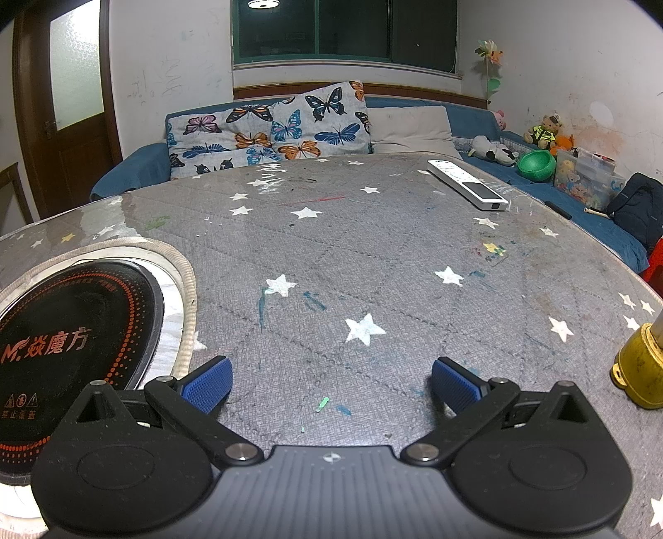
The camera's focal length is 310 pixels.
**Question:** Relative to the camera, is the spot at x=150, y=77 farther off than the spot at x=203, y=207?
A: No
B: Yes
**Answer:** B: Yes

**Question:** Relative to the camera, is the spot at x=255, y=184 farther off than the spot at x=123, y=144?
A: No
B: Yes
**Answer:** A: No

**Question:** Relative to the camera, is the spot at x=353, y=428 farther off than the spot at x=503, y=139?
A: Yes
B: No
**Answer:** B: No

